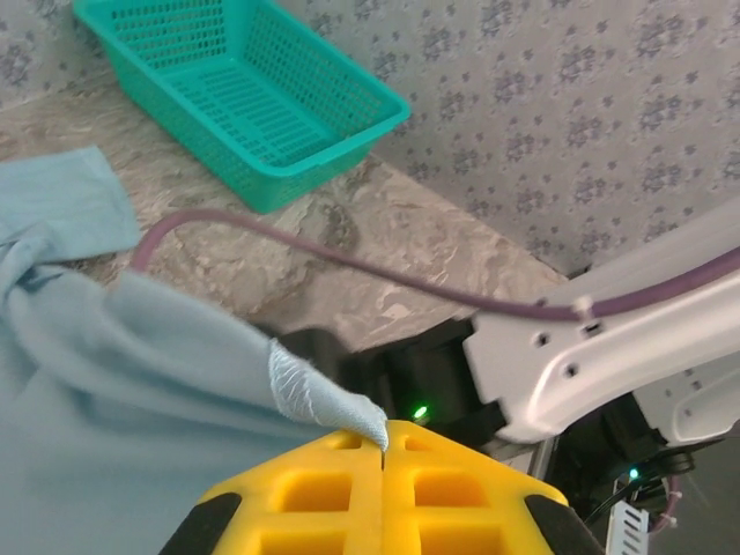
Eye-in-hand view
how far away is the basket at x=237, y=98 from the camera in this shot
Give it in inches.
26.2 in
Depth to pixel x=674, y=494, please. Give it in inches.
19.3 in
Verify: pixel x=676, y=494 has smaller depth from the camera than pixel x=522, y=51.
yep
Find the depth of pixel x=527, y=64. Give it in inches.
22.7 in
Is pixel x=372, y=68 nearer the camera than pixel x=441, y=482 is?
nope
What depth does the camera see pixel x=458, y=235 at? Give it in inches.
25.3 in
Pixel x=458, y=235 to the basket at x=237, y=98, how far? Give it in inches.
15.0 in
